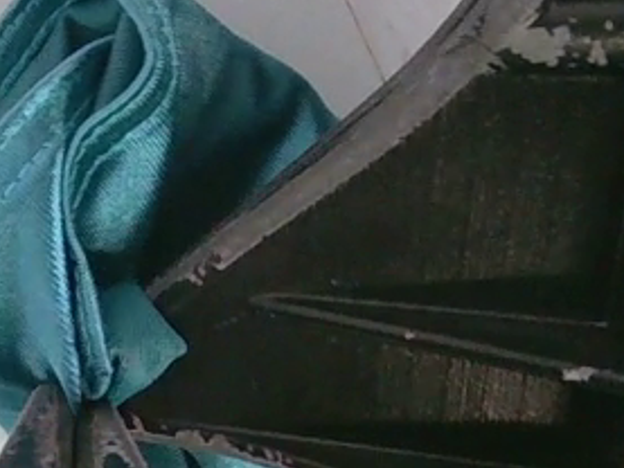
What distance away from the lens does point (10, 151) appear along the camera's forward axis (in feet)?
0.436

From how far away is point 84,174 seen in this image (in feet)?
0.441

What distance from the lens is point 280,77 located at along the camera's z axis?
0.164 m

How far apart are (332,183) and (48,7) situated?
0.188 feet

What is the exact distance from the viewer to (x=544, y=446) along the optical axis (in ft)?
0.433

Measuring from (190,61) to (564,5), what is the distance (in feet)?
0.174

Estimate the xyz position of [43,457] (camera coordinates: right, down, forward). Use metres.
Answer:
(-0.031, 0.026, 0.110)

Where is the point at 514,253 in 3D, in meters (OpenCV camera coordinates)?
(0.024, 0.003, 0.128)

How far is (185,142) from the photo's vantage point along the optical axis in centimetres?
14.8

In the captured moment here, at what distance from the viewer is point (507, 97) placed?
0.122 meters

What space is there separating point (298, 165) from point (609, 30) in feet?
0.138

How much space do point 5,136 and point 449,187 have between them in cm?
6.1

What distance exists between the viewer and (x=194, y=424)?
142mm

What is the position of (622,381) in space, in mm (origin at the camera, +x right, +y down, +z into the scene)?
(35, 18, 123)

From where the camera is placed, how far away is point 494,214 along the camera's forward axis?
127 mm

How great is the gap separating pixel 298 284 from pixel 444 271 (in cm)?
1.9

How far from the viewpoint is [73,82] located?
138 millimetres

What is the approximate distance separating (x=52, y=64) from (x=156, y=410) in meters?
0.056
